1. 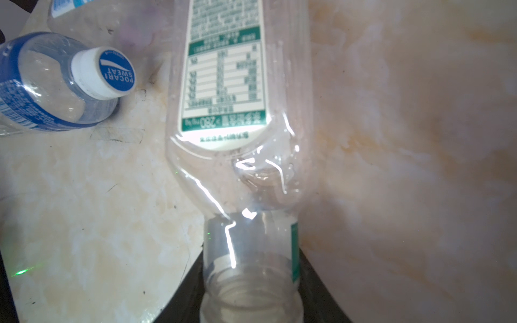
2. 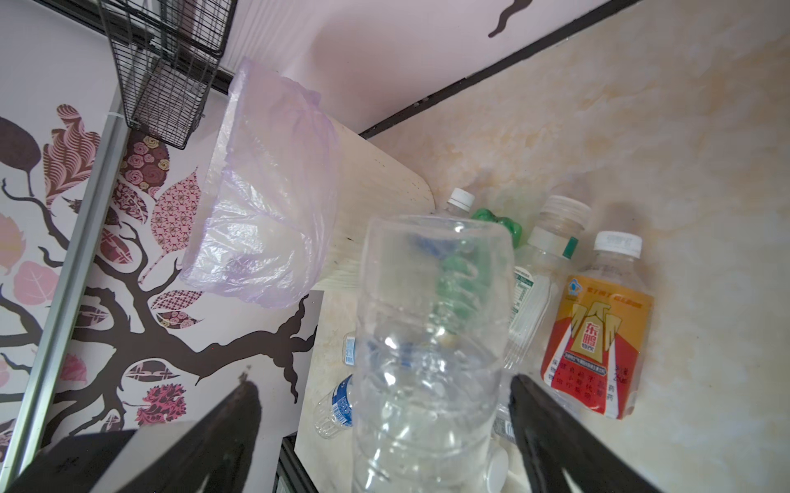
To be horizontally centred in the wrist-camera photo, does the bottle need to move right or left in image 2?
Left.

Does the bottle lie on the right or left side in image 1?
Left.

